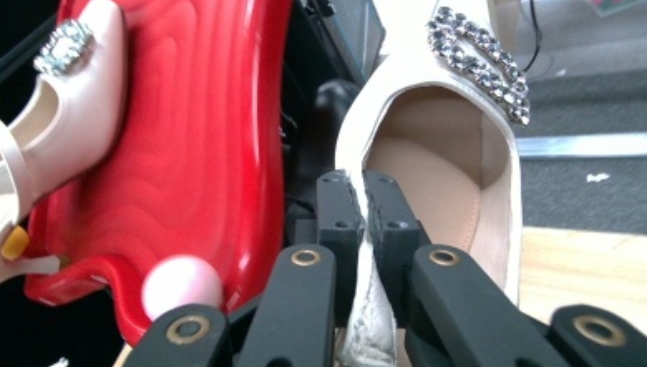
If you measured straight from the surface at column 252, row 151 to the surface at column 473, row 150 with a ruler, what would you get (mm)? 104 mm
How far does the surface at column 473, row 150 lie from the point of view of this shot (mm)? 166 mm
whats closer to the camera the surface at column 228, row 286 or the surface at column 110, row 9 The surface at column 228, row 286
